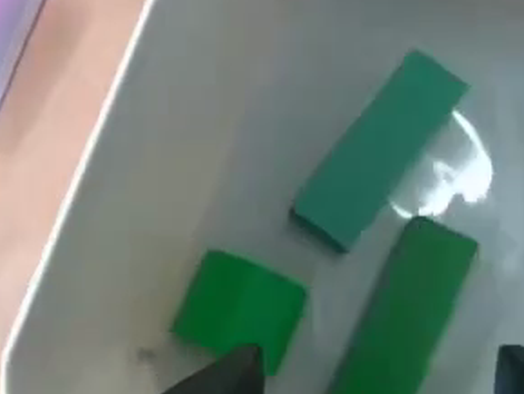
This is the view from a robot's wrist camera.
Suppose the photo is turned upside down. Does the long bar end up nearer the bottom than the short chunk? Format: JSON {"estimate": "yes"}
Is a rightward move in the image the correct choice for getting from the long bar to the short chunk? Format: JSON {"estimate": "no"}
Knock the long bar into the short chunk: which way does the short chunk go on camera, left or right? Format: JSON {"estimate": "left"}
